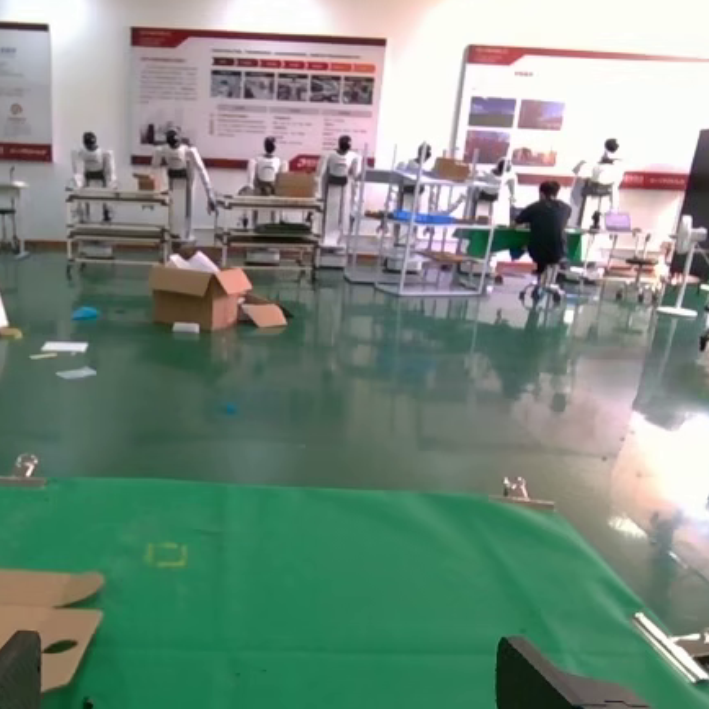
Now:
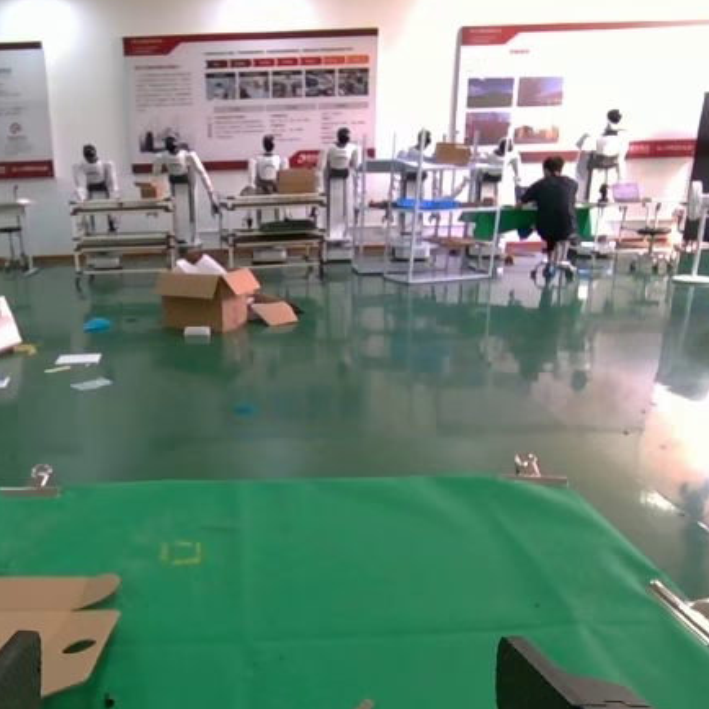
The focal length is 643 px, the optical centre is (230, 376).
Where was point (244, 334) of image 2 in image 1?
[232, 333]
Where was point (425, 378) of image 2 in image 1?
[409, 390]
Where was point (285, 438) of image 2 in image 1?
[267, 441]
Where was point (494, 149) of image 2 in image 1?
[492, 168]
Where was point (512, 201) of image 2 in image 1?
[506, 221]
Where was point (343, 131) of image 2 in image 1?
[345, 139]
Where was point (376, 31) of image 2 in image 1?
[384, 42]
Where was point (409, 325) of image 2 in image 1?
[396, 337]
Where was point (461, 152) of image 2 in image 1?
[460, 169]
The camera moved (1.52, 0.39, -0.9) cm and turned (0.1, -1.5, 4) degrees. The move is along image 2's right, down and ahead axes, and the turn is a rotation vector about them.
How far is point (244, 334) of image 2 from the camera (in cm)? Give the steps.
In image 1: (232, 333)
Lens distortion: small
With the camera's turn undone = (232, 333) rotated by (-0.1, 1.5, -4) degrees = (246, 333)
Parallax in x = 246 - 244 = 2 px, too small to triangulate
Depth ≈ 479.9 cm
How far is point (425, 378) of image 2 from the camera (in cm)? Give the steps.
In image 1: (409, 390)
Lens distortion: small
With the camera's turn undone = (409, 390) rotated by (-0.1, 1.5, -4) degrees = (428, 378)
Parallax in x = 428 - 425 = 3 px, too small to triangulate
Depth ≈ 382.9 cm
